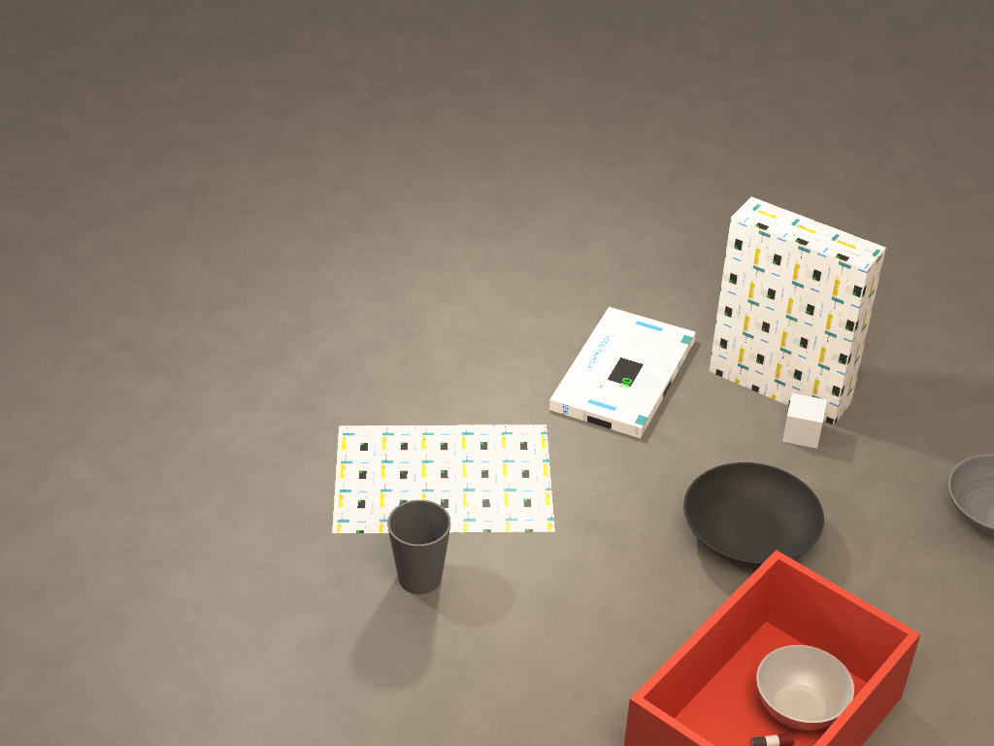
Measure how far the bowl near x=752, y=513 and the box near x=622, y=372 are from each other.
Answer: 1 ft
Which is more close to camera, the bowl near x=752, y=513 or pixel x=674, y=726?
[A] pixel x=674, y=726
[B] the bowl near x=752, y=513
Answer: A
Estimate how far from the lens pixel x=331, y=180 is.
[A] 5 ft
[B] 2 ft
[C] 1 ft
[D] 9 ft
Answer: D
